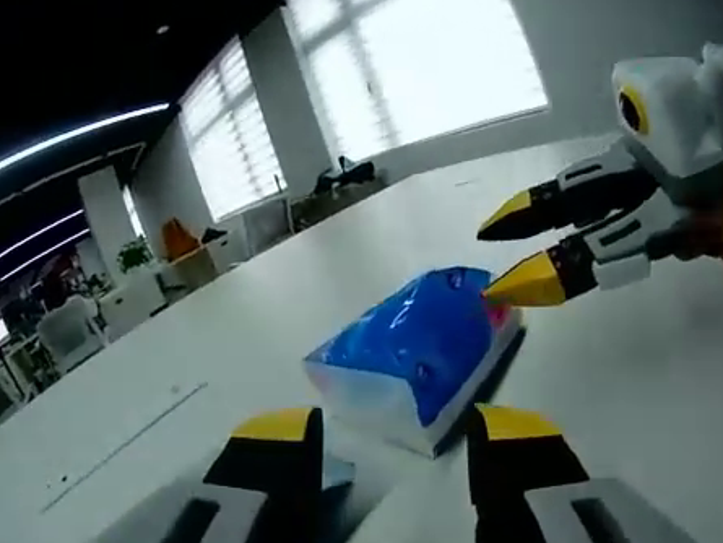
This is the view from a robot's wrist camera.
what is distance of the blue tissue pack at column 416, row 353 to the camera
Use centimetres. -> 18.0
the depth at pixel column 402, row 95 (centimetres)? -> 240.2
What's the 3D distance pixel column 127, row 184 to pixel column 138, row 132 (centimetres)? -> 140.3
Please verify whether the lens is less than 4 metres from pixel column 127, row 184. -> no
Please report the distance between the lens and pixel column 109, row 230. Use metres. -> 4.374
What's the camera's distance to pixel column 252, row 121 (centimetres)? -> 350.7
